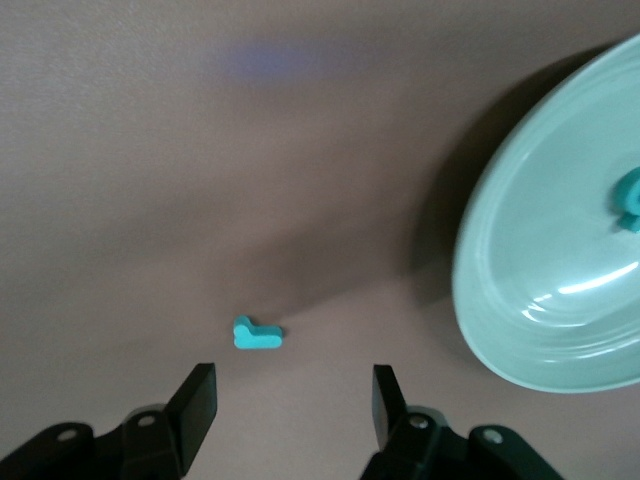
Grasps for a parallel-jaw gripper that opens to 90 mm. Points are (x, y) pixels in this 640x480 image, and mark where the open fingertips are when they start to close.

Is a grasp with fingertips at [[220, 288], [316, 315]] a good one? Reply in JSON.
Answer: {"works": false, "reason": "misses"}

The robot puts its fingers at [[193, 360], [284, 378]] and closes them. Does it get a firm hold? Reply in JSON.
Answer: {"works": false, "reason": "misses"}

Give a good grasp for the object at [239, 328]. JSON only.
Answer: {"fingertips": [[209, 318], [302, 342]]}

